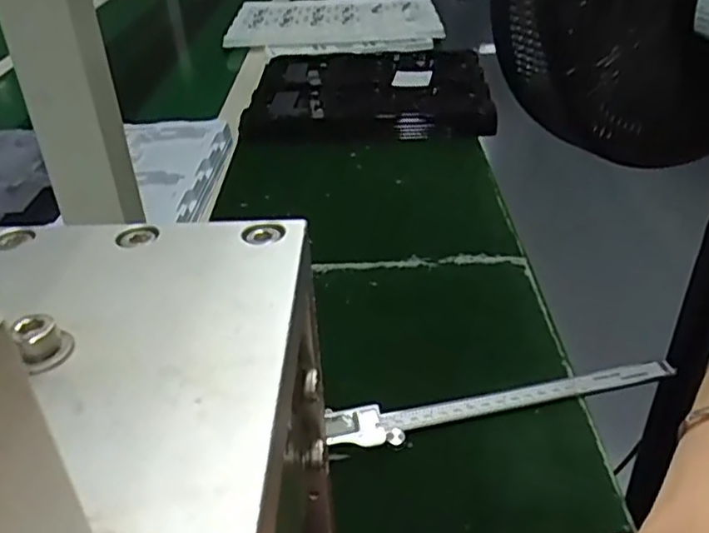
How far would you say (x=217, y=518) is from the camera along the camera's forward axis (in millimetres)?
92

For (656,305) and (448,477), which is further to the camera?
(656,305)

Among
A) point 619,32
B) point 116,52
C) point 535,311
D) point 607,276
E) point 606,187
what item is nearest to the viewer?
point 535,311

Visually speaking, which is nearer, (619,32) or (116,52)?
(619,32)

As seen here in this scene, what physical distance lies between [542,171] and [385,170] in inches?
13.34

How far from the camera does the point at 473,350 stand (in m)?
0.527

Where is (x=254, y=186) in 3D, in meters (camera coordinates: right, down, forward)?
(-0.107, -0.085, 0.711)

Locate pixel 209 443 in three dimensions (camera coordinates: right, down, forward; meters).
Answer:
(-0.023, 0.028, 0.104)

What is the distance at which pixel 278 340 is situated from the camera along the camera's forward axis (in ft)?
0.401

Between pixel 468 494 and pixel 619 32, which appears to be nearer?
pixel 468 494

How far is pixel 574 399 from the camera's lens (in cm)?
44.4

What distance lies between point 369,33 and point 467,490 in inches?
36.41

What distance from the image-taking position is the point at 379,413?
1.390 ft

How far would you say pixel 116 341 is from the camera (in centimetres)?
12.5

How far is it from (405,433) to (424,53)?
762 mm

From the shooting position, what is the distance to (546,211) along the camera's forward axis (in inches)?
42.06

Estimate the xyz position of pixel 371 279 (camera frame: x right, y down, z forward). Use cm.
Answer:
(1.4, 1.1, 56.3)

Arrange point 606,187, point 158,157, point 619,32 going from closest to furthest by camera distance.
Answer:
point 619,32
point 158,157
point 606,187

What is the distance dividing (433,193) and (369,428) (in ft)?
1.111

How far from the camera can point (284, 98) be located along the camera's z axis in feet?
2.899

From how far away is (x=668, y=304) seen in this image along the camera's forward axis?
1.219 metres

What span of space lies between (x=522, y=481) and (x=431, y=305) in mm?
187

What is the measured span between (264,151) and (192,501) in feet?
2.309
